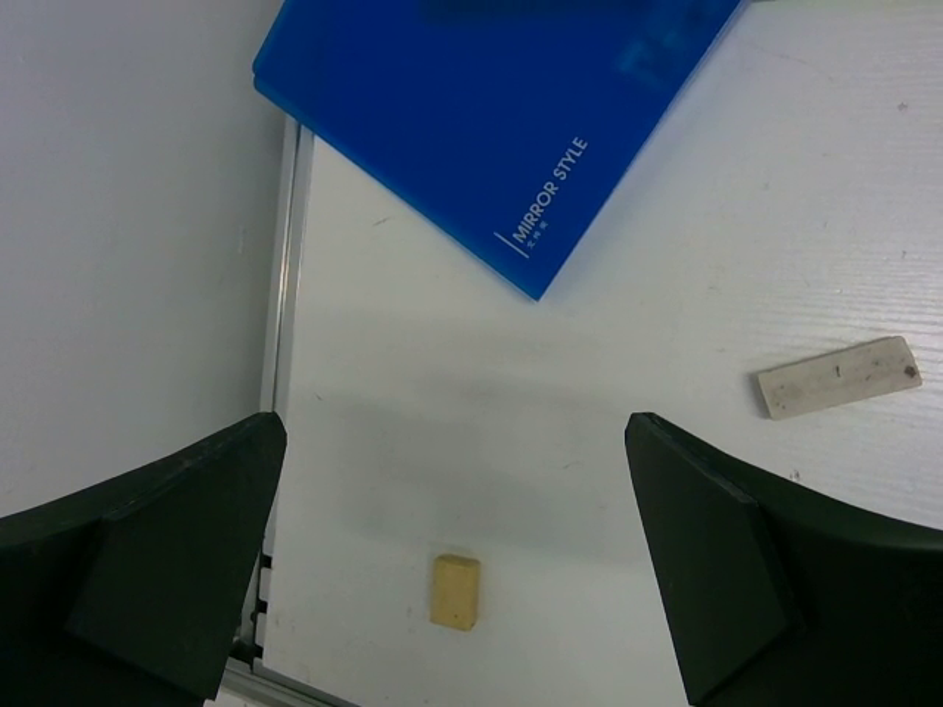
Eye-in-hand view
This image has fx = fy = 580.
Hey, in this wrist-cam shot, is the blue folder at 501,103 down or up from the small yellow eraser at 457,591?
Up
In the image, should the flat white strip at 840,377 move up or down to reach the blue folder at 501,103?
Up
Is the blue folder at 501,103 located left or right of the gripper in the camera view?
Right
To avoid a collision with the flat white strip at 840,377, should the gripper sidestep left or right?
Left
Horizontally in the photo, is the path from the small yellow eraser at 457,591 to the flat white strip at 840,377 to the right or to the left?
Right
